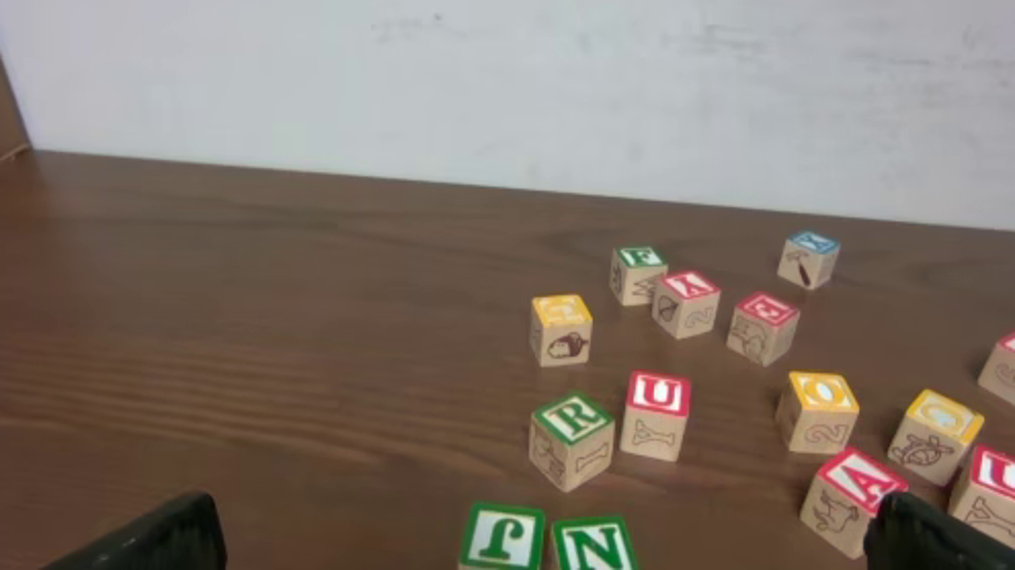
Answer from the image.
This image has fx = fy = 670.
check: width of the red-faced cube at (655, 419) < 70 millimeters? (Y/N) Y.
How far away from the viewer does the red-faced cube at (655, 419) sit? 32.5 centimeters.
